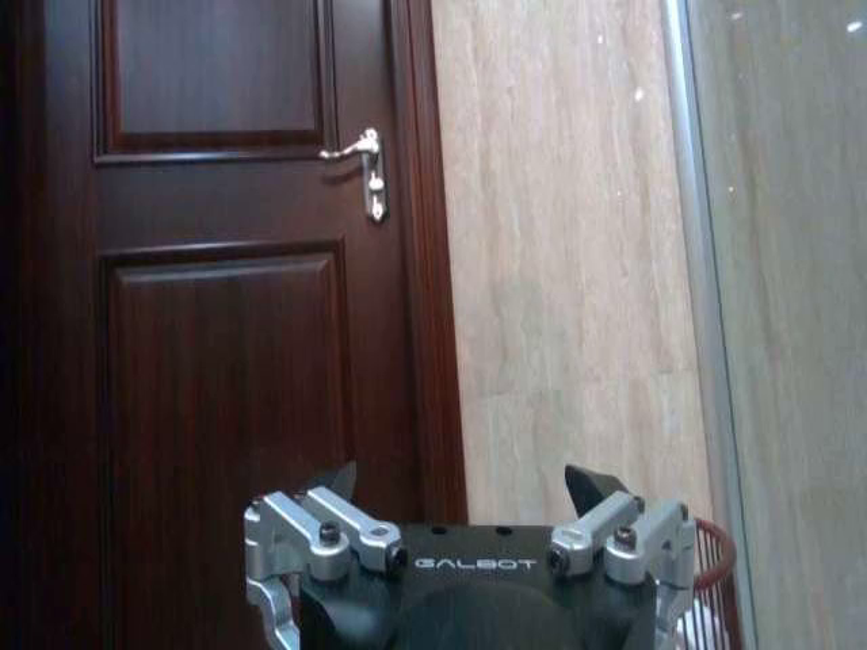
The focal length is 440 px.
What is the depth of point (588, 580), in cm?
12.6
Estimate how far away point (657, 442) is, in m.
0.833
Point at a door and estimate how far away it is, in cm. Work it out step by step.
Pixel: (230, 310)
Endpoints: (21, 325), (448, 321)
Size in pixels = √((448 - 21)² + (325 - 321)²) = 427 px
Actual size ≈ 73.6 cm
Distance = focal length · actual size / size in pixels = 440 · 73.6 / 427 = 75.8 cm
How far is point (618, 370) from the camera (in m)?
0.834
